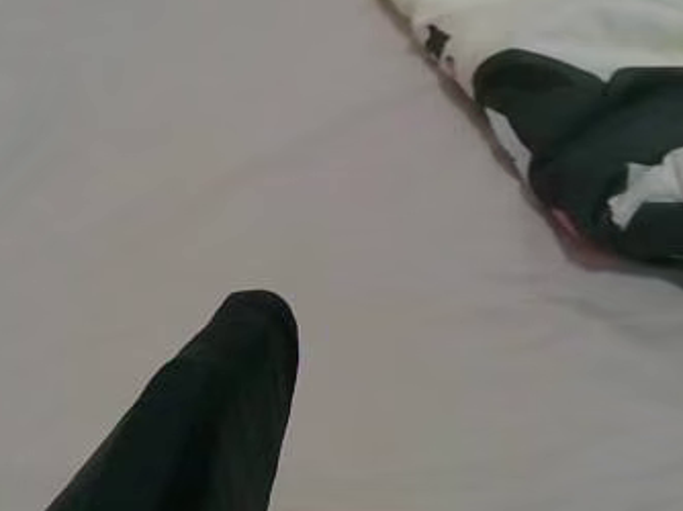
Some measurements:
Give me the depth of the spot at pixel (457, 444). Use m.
0.302 m
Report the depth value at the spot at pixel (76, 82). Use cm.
46.3 cm
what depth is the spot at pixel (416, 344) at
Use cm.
33.2 cm
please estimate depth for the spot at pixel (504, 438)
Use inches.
11.9 in
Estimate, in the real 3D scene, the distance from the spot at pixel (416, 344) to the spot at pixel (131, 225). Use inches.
5.6 in
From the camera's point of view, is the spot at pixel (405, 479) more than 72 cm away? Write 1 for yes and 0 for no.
0
